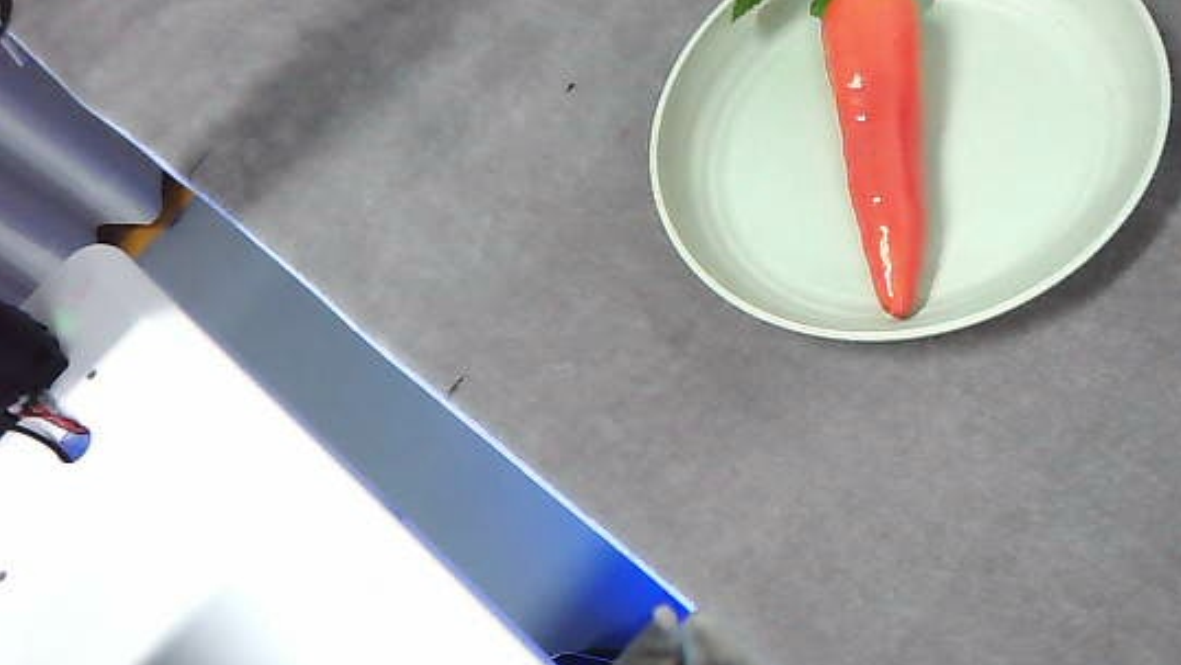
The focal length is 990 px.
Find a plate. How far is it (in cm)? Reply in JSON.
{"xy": [1048, 86], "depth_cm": 39.5}
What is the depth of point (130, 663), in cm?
42.3
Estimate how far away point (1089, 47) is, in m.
0.388
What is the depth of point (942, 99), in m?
0.408
